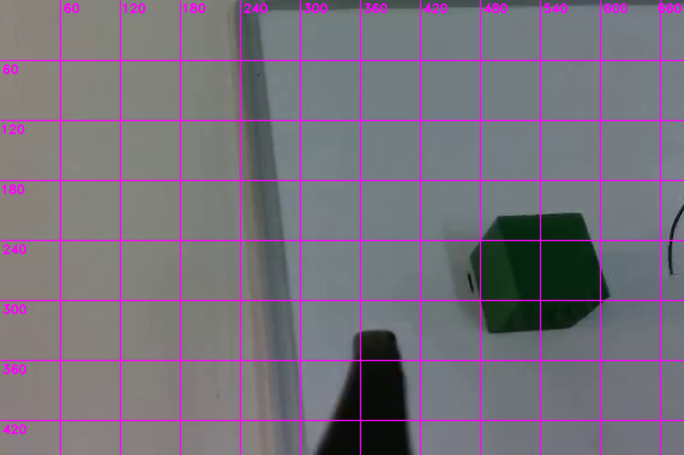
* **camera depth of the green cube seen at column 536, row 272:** 15 in
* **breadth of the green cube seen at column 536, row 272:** 3 in
